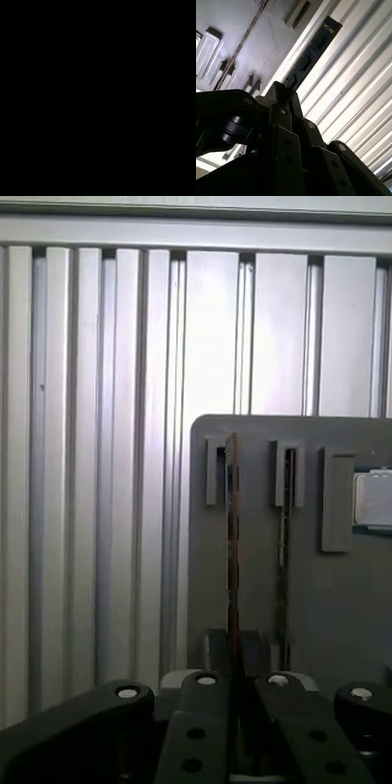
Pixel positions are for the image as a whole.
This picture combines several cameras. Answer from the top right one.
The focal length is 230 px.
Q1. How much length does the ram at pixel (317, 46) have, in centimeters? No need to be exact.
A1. 5

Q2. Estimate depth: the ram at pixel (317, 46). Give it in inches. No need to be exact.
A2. 5

